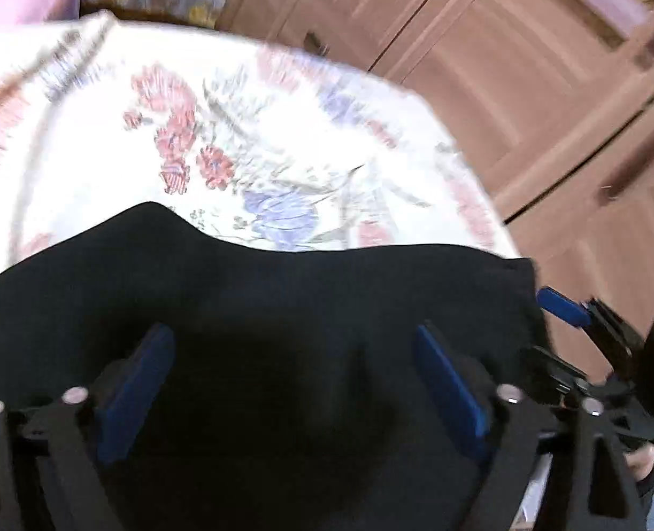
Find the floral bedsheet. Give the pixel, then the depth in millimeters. column 93, row 129, 159 mm
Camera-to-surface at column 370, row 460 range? 142 mm.
